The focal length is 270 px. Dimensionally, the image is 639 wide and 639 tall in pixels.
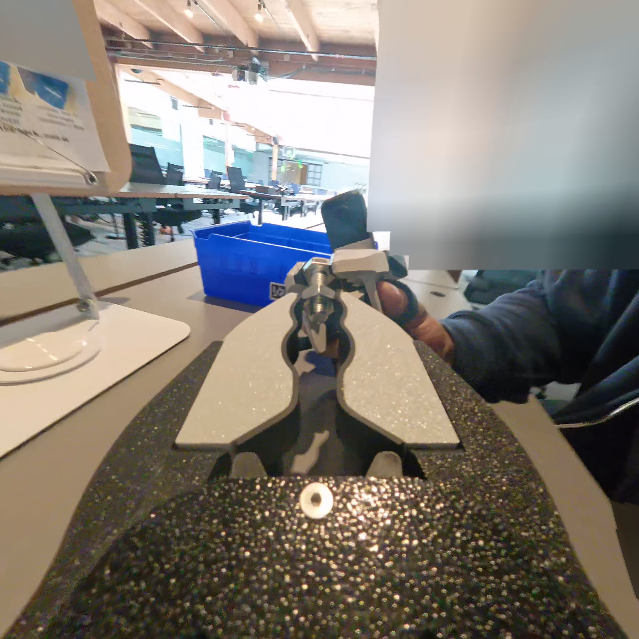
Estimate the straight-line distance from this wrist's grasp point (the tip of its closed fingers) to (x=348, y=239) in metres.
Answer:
0.152

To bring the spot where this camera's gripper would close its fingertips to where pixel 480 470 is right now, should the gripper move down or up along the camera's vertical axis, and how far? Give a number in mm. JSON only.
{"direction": "down", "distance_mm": 44}

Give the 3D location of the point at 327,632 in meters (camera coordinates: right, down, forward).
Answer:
(0.001, 0.042, 0.036)

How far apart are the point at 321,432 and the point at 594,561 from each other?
0.184 metres

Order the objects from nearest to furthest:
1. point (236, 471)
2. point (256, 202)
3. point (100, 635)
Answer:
point (100, 635)
point (236, 471)
point (256, 202)

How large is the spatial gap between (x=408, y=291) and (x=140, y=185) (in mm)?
2943

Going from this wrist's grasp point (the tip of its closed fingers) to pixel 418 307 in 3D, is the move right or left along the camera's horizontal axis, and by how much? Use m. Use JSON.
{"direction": "right", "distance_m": 0.079}

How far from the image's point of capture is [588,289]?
0.940 feet

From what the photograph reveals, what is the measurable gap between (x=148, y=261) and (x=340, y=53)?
6164 mm

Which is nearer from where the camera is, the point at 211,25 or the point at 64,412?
the point at 64,412

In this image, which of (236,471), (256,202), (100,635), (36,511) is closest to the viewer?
(100,635)

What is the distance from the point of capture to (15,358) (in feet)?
0.771

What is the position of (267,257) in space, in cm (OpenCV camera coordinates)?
(-7.5, -8.8, 38.2)

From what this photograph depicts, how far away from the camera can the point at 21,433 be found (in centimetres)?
18.4

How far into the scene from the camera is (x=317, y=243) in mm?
563

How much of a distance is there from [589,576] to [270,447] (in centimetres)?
22.2

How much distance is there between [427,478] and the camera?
56 mm

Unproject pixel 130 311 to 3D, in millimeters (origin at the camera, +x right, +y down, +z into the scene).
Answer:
(-249, -11, 355)

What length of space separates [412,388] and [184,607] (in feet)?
0.206

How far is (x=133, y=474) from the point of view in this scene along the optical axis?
0.185 feet

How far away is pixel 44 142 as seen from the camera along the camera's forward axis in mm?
248

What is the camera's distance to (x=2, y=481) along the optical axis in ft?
0.524

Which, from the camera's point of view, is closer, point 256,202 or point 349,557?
point 349,557

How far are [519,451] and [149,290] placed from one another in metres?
0.490

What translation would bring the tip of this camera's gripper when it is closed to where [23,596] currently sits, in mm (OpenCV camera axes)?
(-132, 136, -22)

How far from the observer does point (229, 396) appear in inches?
2.89
